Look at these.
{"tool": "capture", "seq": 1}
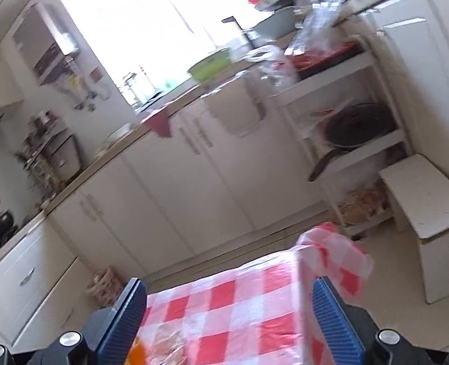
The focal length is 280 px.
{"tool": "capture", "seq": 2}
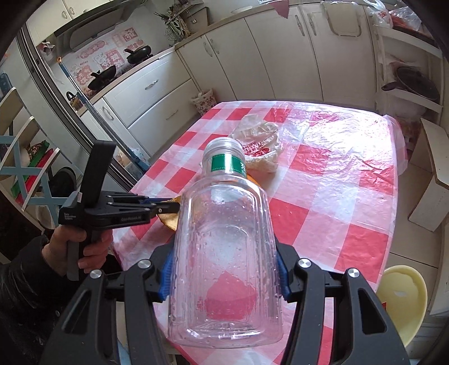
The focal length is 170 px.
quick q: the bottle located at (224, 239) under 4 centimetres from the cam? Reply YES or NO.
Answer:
NO.
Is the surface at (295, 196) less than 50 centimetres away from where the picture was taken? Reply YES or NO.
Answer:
YES.
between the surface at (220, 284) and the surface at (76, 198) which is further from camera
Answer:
The surface at (76, 198).
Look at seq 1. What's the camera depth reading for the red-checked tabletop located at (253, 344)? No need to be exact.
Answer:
Approx. 34 centimetres.
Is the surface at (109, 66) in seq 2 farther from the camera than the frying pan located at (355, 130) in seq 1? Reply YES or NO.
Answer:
YES.
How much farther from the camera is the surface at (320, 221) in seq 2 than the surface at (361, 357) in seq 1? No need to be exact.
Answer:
12 centimetres.
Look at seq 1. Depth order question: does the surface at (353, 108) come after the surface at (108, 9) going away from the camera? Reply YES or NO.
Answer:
NO.
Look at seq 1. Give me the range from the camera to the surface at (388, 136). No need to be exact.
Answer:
Approx. 83 centimetres.
